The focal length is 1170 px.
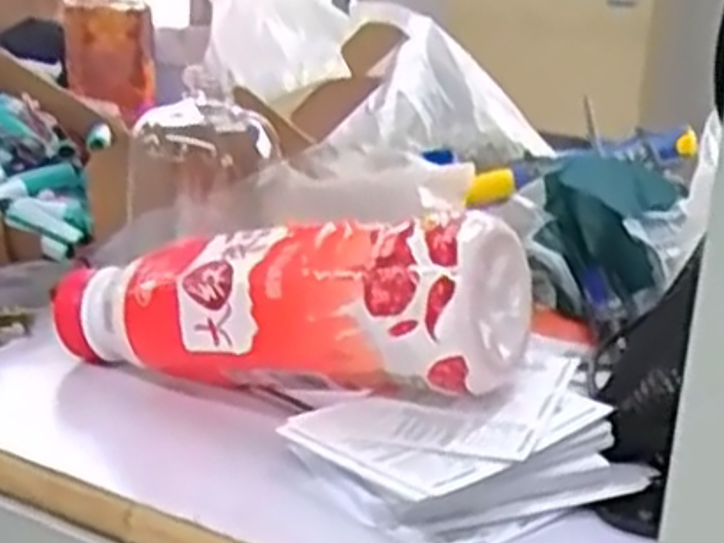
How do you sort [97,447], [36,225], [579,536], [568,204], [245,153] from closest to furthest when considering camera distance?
[579,536] → [97,447] → [245,153] → [36,225] → [568,204]

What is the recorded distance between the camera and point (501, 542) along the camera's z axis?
14.87 inches

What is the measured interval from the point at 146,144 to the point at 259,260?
0.109 metres

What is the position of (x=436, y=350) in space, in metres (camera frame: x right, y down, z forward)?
(0.025, 0.027, 0.397)

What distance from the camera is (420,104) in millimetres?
823

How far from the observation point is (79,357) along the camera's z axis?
1.673 feet

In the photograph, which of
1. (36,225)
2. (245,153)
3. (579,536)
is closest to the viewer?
(579,536)

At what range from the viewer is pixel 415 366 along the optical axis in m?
0.406

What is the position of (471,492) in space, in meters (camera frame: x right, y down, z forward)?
(0.036, 0.073, 0.390)

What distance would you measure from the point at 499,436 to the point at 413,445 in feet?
0.101

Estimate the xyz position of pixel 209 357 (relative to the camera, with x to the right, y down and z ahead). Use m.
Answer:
(-0.059, 0.034, 0.456)

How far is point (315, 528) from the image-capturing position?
395mm

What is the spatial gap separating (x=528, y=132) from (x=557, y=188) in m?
0.208

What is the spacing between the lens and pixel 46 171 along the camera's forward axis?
2.173 ft

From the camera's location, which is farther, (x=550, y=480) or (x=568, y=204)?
(x=568, y=204)

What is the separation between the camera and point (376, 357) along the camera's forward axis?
41.3 centimetres

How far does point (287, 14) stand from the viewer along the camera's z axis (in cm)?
103.7

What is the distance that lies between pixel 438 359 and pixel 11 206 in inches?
11.54

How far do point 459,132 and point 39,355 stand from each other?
0.391 meters

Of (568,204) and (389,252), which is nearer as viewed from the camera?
(389,252)

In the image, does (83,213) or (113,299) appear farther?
(83,213)

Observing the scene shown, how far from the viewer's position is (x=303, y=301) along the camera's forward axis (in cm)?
42.9

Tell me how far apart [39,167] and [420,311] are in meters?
0.347
